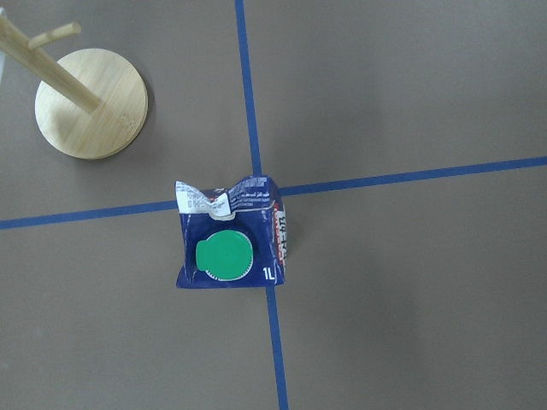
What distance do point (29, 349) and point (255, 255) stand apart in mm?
342

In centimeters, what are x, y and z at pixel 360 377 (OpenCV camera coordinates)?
(9.5, 18.7, 43.7)

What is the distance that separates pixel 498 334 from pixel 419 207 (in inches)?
6.44

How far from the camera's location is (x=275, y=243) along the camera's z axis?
0.27 m

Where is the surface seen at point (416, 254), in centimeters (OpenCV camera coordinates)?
(16.0, 5.4, 44.7)

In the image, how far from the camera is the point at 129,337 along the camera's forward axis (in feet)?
1.45

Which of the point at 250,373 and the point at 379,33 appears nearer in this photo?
the point at 250,373

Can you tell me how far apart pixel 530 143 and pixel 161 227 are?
434 mm

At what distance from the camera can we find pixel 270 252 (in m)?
0.26

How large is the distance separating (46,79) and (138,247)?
0.19 metres

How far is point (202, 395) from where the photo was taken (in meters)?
0.44

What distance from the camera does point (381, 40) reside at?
468 mm

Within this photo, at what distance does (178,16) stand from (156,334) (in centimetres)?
37.0

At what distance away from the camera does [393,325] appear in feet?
1.45

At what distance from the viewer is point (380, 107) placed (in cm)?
46.2

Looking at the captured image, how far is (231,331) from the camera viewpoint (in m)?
0.44

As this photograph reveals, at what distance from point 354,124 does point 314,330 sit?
238 millimetres

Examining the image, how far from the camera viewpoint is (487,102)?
46.1 centimetres

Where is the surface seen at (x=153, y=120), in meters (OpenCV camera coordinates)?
(-0.140, -0.101, 0.463)
